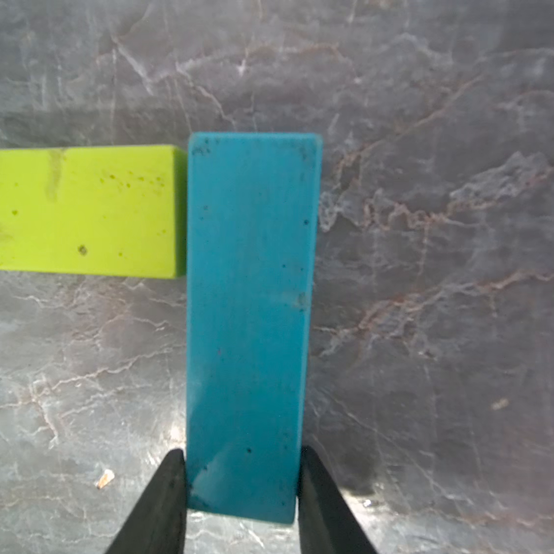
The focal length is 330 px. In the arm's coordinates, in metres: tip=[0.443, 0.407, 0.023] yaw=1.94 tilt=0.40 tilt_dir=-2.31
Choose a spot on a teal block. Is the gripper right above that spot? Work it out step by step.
Teal block: at (262, 366)
Going straight down, the gripper lands at: (245, 475)
Error right in the picture: about 0.006 m
Error up in the picture: about 0.034 m
Picture right, in the arm's axes = (cos(yaw), sin(yaw)) = (cos(1.94), sin(1.94)) = (-0.361, 0.933)
Picture up, in the arm's axes = (-sin(yaw), cos(yaw)) = (-0.933, -0.361)
Move = error right * picture right + error up * picture up = 0.006 * (-0.361, 0.933) + 0.034 * (-0.933, -0.361) = (-0.034, -0.007) m
Target = tip + move = (0.443, 0.407) + (-0.034, -0.007) = (0.409, 0.400) m
Distance to move = sqrt((-0.034)^2 + (-0.007)^2) = 0.035 m
Lined up (within 0.02 m)? 0.035 >= 0.02, so no
